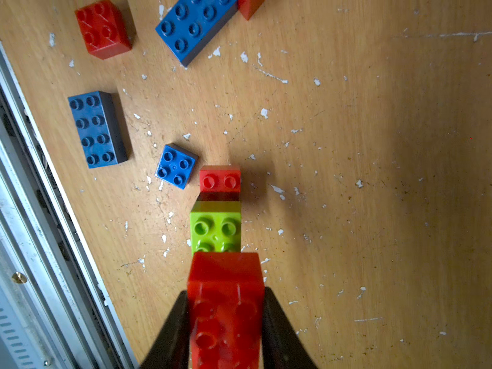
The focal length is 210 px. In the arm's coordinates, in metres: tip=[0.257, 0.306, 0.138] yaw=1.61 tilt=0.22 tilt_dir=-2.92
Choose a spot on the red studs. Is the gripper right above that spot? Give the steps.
Red studs: pixel (220, 181)
Going straight down, the gripper lands at: (220, 301)
Error right in the picture ≈ -0.003 m
Error up in the picture ≈ 0.035 m
Picture right, in the arm's axes = (cos(yaw), sin(yaw)) = (cos(1.61), sin(1.61)) = (-0.039, 0.999)
Picture up, in the arm's axes = (-sin(yaw), cos(yaw)) = (-0.999, -0.039)
Move = error right × picture right + error up × picture up = -0.003 × (-0.039, 0.999) + 0.035 × (-0.999, -0.039) = (-0.035, -0.004) m
Goal = tip + move = (0.257, 0.306) + (-0.035, -0.004) = (0.222, 0.302) m
Length of the move = √((-0.035)² + (-0.004)²) = 0.035 m
Lined up (within 0.02 m)? 0.035 ≥ 0.02, so no
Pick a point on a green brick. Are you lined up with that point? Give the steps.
Green brick: pixel (215, 224)
Going straight down, the gripper lands at: (220, 301)
Error right in the picture ≈ -0.004 m
Error up in the picture ≈ 0.020 m
Picture right, in the arm's axes = (cos(yaw), sin(yaw)) = (cos(1.61), sin(1.61)) = (-0.039, 0.999)
Picture up, in the arm's axes = (-sin(yaw), cos(yaw)) = (-0.999, -0.039)
Move = error right × picture right + error up × picture up = -0.004 × (-0.039, 0.999) + 0.020 × (-0.999, -0.039) = (-0.020, -0.005) m
Goal = tip + move = (0.257, 0.306) + (-0.020, -0.005) = (0.237, 0.301) m
Length of the move = √((-0.020)² + (-0.005)²) = 0.021 m
Lined up (within 0.02 m)? 0.021 ≥ 0.02, so no
